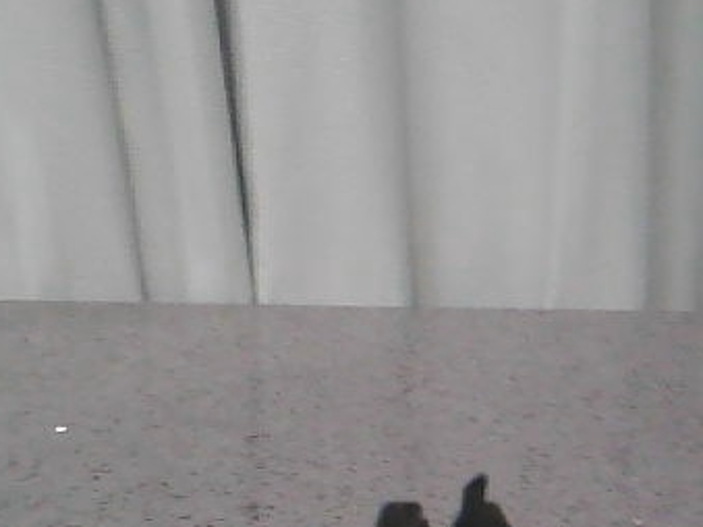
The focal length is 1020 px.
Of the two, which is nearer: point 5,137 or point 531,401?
point 531,401

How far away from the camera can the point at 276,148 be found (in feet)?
2.136

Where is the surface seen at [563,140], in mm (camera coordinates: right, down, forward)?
(134, -79, 642)

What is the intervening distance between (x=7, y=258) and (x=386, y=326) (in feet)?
0.828

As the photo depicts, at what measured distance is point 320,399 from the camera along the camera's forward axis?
0.554m

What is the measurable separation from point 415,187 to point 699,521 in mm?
309

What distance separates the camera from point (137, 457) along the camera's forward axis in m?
0.500

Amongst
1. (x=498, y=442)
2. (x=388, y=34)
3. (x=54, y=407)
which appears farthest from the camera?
(x=388, y=34)

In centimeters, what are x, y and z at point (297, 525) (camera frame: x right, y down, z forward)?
(-2.3, 11.3, 44.2)

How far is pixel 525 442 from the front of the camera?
0.507 m

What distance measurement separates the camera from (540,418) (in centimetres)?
53.3

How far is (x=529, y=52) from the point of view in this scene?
2.072 ft

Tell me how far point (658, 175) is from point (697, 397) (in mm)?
171

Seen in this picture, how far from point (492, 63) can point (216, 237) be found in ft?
0.685

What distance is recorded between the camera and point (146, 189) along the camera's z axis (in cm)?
67.3

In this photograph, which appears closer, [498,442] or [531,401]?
[498,442]

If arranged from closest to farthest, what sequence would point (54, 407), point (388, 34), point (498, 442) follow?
point (498, 442) < point (54, 407) < point (388, 34)

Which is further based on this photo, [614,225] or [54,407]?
[614,225]

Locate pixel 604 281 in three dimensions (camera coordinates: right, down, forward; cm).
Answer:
(16.9, 1.2, 67.2)

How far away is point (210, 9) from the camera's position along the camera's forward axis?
631mm

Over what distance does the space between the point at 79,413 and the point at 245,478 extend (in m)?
0.114

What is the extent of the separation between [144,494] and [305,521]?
0.077 metres

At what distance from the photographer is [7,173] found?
0.672m
